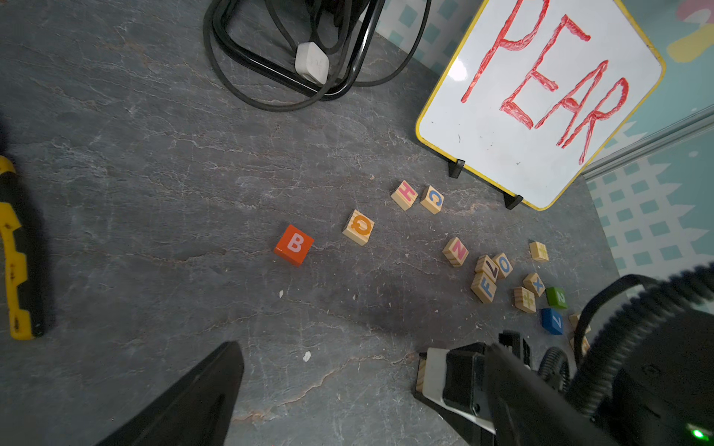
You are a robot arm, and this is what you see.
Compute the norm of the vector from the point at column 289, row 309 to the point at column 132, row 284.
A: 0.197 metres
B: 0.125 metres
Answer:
B: 0.125 metres
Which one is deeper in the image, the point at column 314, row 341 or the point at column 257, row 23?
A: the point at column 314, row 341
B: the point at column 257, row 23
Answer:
B: the point at column 257, row 23
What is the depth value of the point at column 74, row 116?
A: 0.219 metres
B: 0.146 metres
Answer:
A: 0.219 metres
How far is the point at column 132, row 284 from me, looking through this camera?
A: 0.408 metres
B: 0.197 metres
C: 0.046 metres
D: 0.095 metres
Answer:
B: 0.197 metres
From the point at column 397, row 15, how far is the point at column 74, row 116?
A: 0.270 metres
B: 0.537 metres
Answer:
B: 0.537 metres
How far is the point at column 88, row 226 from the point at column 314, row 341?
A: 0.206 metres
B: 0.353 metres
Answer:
A: 0.206 metres
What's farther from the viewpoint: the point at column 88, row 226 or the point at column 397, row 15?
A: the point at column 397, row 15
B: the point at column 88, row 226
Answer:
A: the point at column 397, row 15
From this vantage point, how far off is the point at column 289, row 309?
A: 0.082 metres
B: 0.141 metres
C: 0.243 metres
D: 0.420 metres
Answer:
C: 0.243 metres
